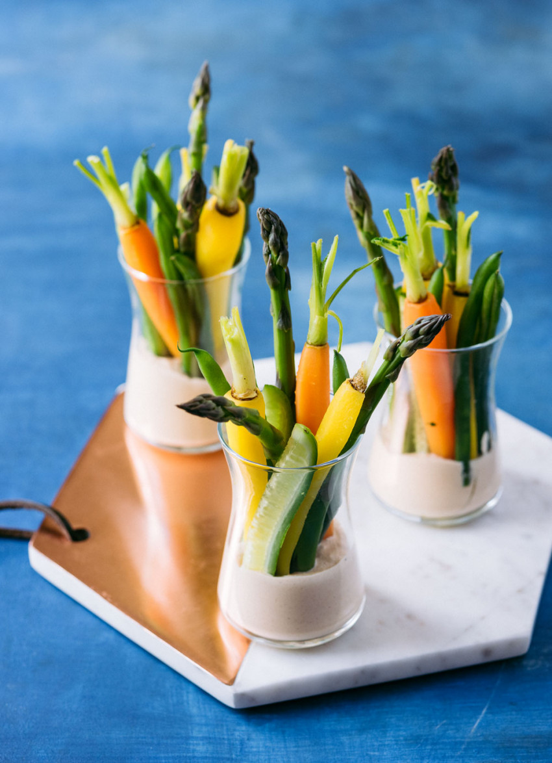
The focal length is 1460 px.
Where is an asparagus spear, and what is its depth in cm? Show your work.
Location: (278, 297)
Edges: (271, 210), (292, 405)
Apparent span = sqrt((292 - 271)^2 + (405 - 210)^2) = 196 px
Physical span: about 8.9 cm
Depth = focal length * physical span / apparent span = 1460 * 8.9 / 196 = 66.3 cm
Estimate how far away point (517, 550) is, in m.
0.792
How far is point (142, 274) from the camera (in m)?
0.815
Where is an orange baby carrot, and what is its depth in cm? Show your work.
Location: (425, 361)
Edges: (407, 193), (446, 457)
Apparent span = sqrt((446 - 407)^2 + (457 - 193)^2) = 267 px
Physical span: about 13.7 cm
Depth = focal length * physical span / apparent span = 1460 * 13.7 / 267 = 74.9 cm
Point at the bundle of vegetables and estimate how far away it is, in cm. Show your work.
Location: (286, 413)
Edges: (274, 572), (319, 242)
Apparent span = sqrt((319 - 274)^2 + (572 - 242)^2) = 333 px
Physical span: about 15.2 cm
Depth = focal length * physical span / apparent span = 1460 * 15.2 / 333 = 66.6 cm
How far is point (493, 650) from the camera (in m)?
0.737
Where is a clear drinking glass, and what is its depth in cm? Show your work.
Location: (414, 435)
Edges: (414, 520), (502, 299)
Apparent span = sqrt((502 - 414)^2 + (520 - 299)^2) = 238 px
Physical span: about 12.7 cm
Depth = focal length * physical span / apparent span = 1460 * 12.7 / 238 = 77.9 cm
